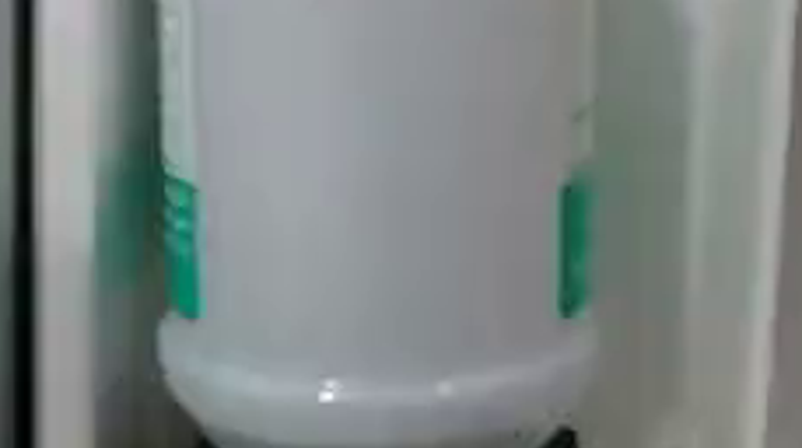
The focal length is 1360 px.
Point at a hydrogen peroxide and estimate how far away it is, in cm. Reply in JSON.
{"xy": [369, 110], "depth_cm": 11.9}
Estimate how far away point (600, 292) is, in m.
0.167
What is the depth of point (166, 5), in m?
0.128
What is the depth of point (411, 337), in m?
0.122
